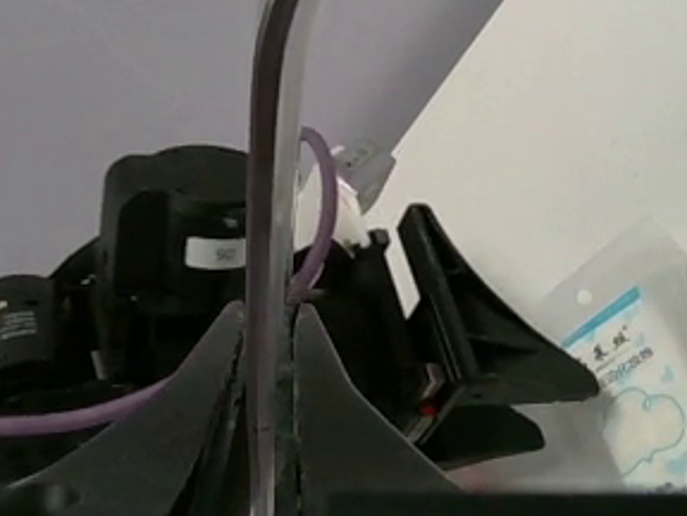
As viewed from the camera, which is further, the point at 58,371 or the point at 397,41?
the point at 397,41

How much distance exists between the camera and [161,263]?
1.175ft

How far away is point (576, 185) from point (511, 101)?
0.349ft

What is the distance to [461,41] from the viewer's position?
2.544 feet

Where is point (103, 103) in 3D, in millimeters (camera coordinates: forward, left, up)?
(678, 177, 113)

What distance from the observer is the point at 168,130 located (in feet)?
2.31

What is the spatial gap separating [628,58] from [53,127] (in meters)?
0.40

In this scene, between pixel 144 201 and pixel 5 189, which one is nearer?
pixel 144 201

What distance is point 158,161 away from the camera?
37.4cm

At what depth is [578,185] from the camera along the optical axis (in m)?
0.59

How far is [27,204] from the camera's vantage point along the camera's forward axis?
0.69 meters

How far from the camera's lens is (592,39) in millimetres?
638

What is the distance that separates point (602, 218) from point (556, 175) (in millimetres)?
53

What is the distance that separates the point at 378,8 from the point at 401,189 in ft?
0.48

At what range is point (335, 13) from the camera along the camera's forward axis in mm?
721

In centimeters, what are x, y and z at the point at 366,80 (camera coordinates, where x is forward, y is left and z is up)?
(75.6, -1.8, 14.5)

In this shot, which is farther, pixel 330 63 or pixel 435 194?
pixel 330 63
